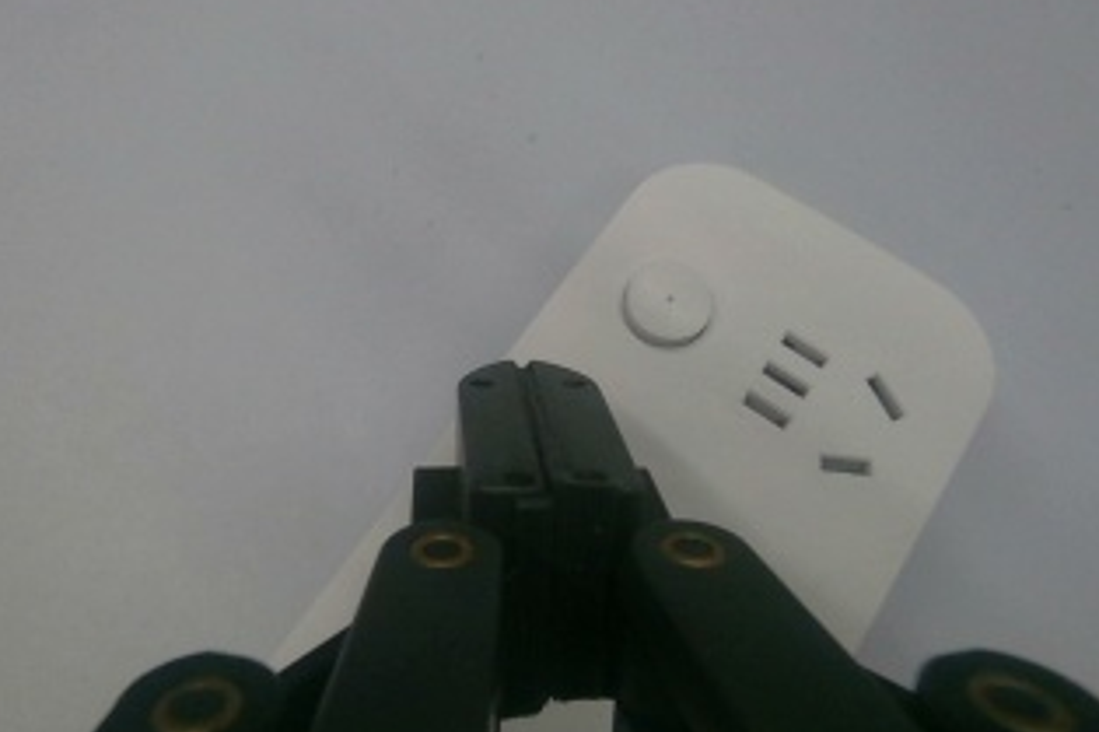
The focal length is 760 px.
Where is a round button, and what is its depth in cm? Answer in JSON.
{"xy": [670, 299], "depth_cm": 12.4}
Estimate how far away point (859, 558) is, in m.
0.111
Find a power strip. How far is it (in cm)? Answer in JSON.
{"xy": [789, 362], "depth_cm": 12.1}
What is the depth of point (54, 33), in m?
0.187
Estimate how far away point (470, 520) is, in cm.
7.6
